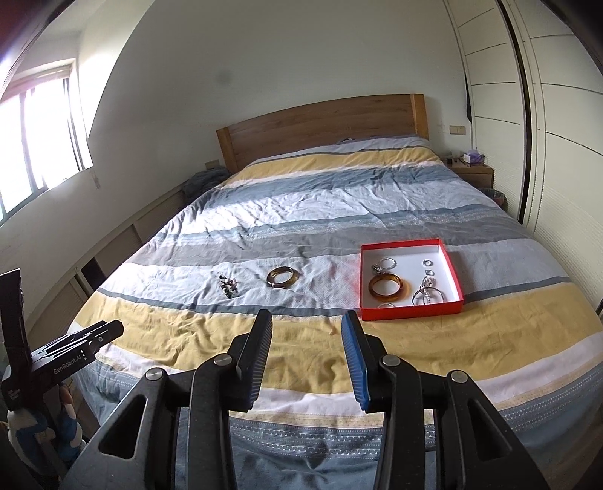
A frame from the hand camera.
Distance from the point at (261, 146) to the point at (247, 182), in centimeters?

56.3 centimeters

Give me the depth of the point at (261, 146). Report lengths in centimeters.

189.0 centimeters

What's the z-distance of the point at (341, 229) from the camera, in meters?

0.742 meters

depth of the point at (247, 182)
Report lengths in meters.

1.560 meters

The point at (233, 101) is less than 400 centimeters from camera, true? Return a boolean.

True

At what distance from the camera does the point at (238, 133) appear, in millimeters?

1849 millimeters

